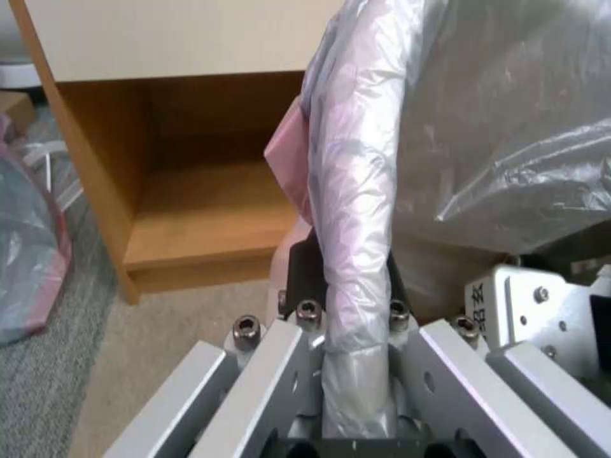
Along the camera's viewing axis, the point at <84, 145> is 0.376 metres out.
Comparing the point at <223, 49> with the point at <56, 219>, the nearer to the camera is the point at <223, 49>.
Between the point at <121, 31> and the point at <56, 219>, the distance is 0.341 metres.
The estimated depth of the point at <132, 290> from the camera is 0.489 metres.
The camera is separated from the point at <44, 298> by 0.462 metres.
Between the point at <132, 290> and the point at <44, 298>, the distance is 0.120 metres.
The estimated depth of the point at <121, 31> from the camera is 0.312 metres.
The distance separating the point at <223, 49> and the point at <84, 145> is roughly 0.196 metres.
